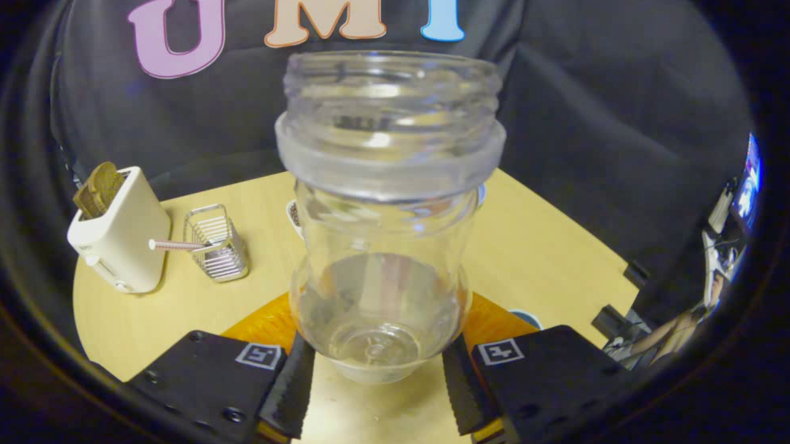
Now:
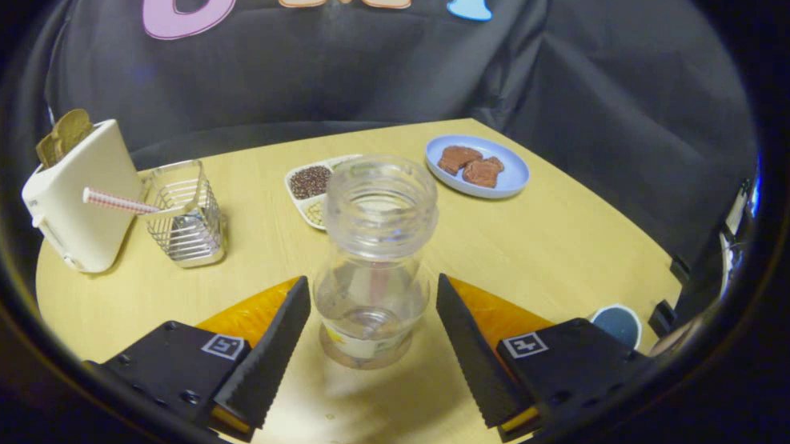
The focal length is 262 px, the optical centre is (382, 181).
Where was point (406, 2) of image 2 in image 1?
[381, 31]
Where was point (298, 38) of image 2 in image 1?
[285, 75]
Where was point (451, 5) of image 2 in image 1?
[424, 28]
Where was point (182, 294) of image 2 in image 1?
[217, 305]
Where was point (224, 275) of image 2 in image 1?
[250, 286]
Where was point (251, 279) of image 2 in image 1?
[270, 288]
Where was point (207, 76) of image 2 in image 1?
[208, 113]
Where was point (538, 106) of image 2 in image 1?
[513, 116]
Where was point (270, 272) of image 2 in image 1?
[283, 282]
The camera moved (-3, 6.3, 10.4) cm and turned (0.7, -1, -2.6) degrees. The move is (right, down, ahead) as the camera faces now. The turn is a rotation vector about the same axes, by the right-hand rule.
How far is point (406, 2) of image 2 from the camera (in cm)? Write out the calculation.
In image 1: (381, 31)
Lens distortion: too large to triangulate
Estimated depth ≈ 53.2 cm
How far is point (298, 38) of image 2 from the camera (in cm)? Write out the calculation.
In image 1: (285, 75)
Lens distortion: too large to triangulate
Estimated depth ≈ 49.8 cm
